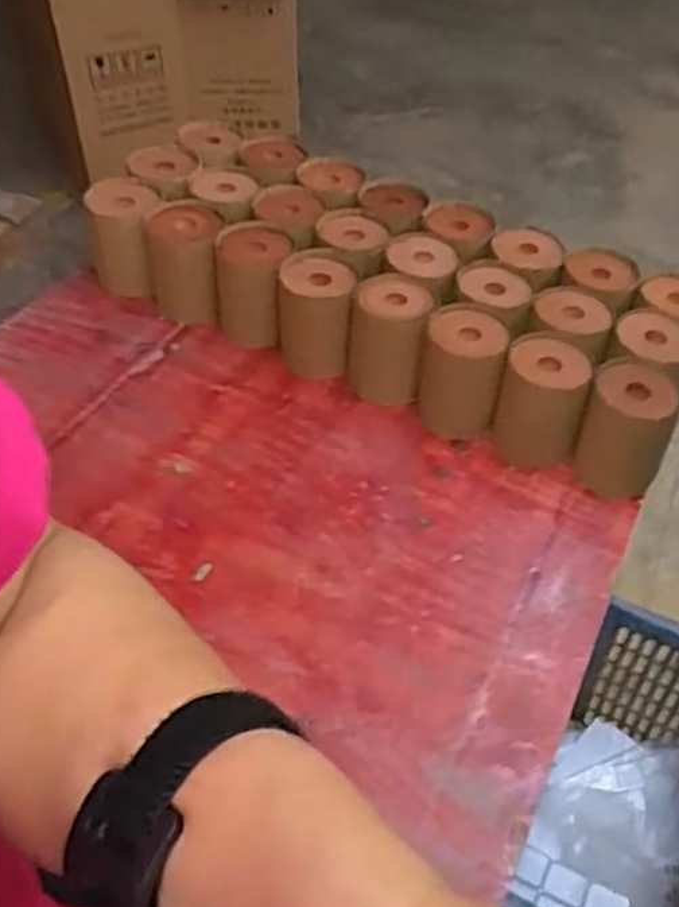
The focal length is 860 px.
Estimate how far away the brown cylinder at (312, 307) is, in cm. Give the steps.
Endpoints: (316, 250), (316, 380)
Actual size ≈ 14.0 cm
Apparent size = 380 - 250 = 130 px
Distance from the camera = focal length * actual size / apparent size = 860 * 14.0 / 130 = 92.6 cm
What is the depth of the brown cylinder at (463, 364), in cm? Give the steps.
Endpoints: (473, 307), (441, 439)
Actual size ≈ 14.0 cm
Apparent size = sqrt((473 - 441)^2 + (439 - 307)^2) = 136 px
Distance from the camera = focal length * actual size / apparent size = 860 * 14.0 / 136 = 88.5 cm
